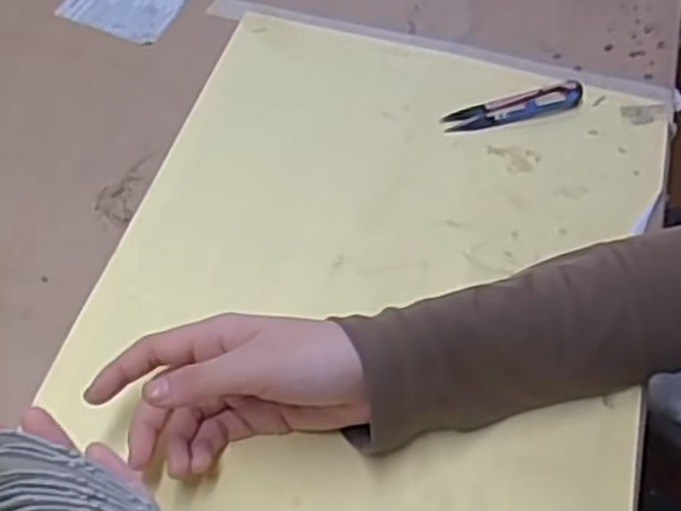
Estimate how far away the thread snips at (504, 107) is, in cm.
57.3
